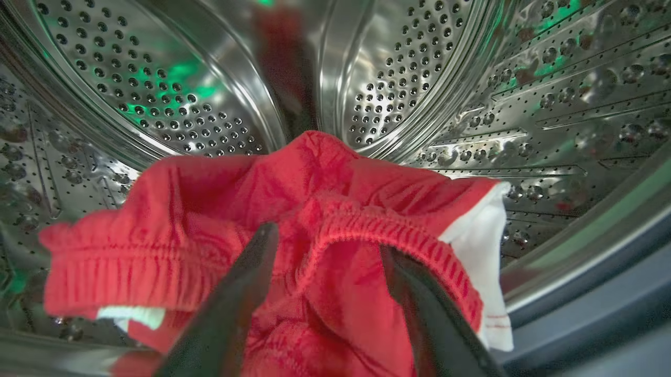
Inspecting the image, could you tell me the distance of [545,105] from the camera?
211 mm

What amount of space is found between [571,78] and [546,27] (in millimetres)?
53

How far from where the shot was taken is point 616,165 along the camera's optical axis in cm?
16.2

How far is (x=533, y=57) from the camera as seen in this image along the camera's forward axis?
22.2 centimetres

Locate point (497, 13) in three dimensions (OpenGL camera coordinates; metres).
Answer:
(0.158, 0.162, -0.239)

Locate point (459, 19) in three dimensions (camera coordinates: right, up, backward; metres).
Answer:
(0.130, 0.166, -0.258)

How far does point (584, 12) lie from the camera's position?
18.1cm

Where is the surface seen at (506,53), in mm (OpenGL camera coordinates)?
(170, 126, -246)

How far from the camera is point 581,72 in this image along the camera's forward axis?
7.39 inches

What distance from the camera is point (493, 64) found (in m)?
0.258

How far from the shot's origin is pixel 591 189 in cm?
17.1

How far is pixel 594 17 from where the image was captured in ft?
0.575

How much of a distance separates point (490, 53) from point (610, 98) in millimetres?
118

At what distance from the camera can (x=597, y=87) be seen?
17.9 cm
